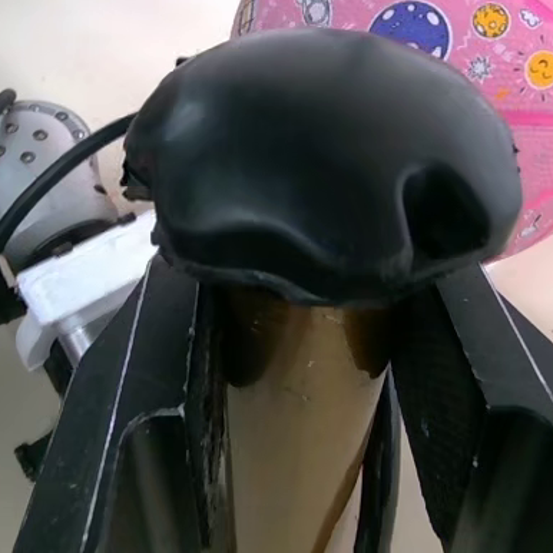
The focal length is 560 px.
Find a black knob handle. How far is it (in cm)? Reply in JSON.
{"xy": [321, 152], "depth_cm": 5.7}
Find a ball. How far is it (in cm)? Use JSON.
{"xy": [500, 25], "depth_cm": 18.0}
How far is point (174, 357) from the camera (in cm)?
6.4
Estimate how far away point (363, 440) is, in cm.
8.9
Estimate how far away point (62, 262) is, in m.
0.194
